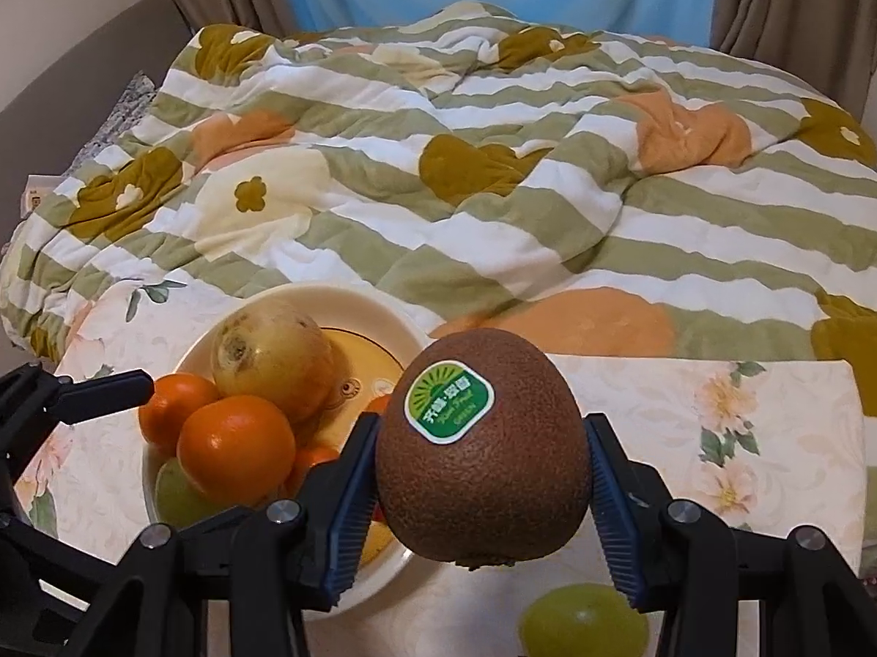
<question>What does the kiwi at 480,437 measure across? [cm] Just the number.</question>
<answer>4.8</answer>
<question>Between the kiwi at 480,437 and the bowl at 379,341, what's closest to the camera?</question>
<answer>kiwi</answer>
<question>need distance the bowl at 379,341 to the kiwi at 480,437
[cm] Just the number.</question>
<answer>18.7</answer>
